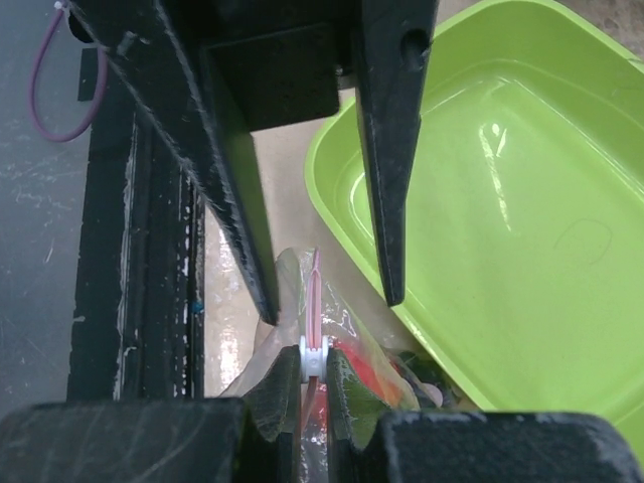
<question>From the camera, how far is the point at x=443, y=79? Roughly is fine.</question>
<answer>0.43 m</answer>
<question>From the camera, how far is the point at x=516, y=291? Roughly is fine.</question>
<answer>0.39 m</answer>
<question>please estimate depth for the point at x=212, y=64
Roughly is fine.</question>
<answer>0.13 m</answer>
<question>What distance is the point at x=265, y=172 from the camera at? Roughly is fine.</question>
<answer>0.44 m</answer>
